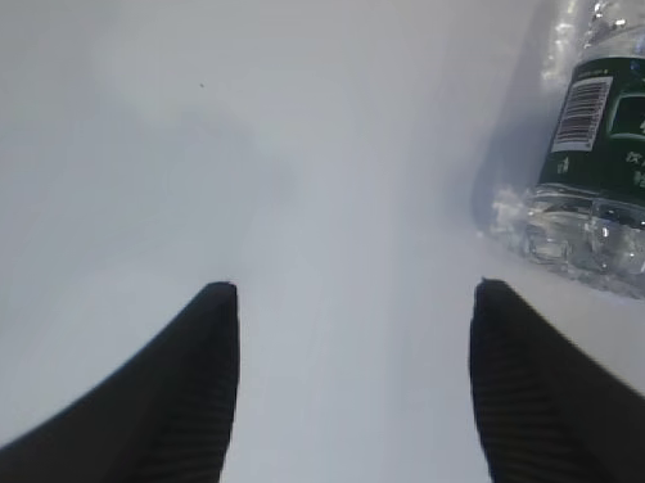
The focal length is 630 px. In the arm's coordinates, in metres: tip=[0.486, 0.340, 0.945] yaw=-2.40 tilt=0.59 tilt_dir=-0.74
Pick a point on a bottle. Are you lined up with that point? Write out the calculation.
Bottle: at (614, 201)
Going straight down, the gripper lands at: (371, 311)
Offset right in the picture: about 0.089 m
Offset up in the picture: about 0.041 m
Picture right, in the arm's axes = (cos(yaw), sin(yaw)) = (cos(-2.40), sin(-2.40)) = (-0.737, -0.675)
Picture up, in the arm's axes = (-sin(yaw), cos(yaw)) = (0.675, -0.737)
Move = offset right * picture right + offset up * picture up = 0.089 * (-0.737, -0.675) + 0.041 * (0.675, -0.737) = (-0.038, -0.090) m
New position = tip + move = (0.486, 0.340) + (-0.038, -0.090) = (0.448, 0.250) m
Distance to move = sqrt((-0.038)^2 + (-0.090)^2) = 0.098 m
Lined up (within 0.02 m)? 0.098 >= 0.02, so no
